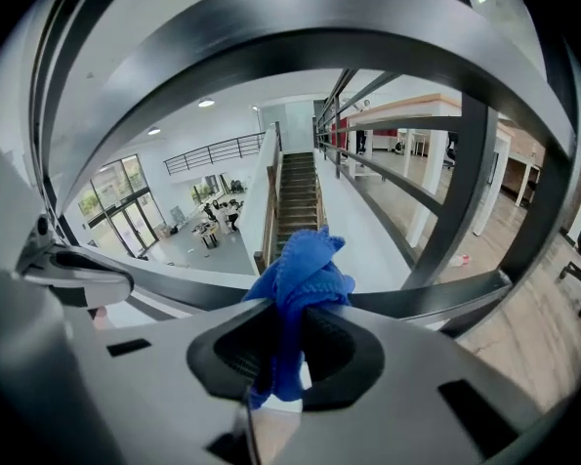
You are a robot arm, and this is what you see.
Work out how far the spot at pixel (x=188, y=236) is from the camera's viewpoint.

It's roughly 6.2 m from the lens.

what is distance of the spot at pixel (x=398, y=266) to the camera

It's 0.5 m away.

Please compute the straight-line distance between the spot at pixel (x=398, y=266) and the spot at pixel (x=188, y=236).

approx 7.8 m

